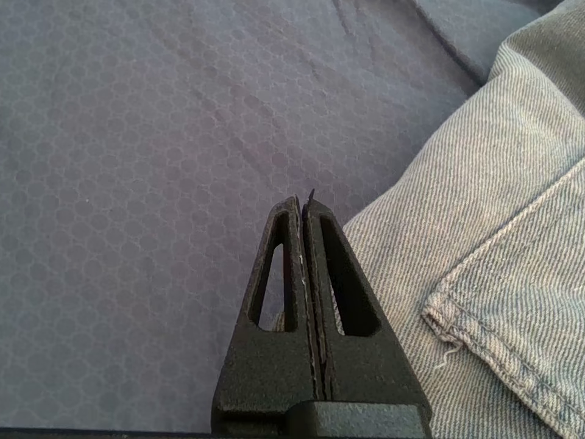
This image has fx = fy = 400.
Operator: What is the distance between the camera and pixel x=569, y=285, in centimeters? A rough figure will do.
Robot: 13 cm
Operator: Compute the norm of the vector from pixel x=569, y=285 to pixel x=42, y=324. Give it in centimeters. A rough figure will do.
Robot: 17 cm
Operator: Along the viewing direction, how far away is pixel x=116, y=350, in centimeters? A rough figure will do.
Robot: 13 cm
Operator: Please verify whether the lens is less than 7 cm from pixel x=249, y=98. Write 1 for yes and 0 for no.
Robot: 0
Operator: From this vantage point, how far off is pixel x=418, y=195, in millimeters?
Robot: 142 mm
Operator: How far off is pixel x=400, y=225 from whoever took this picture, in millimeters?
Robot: 138 mm
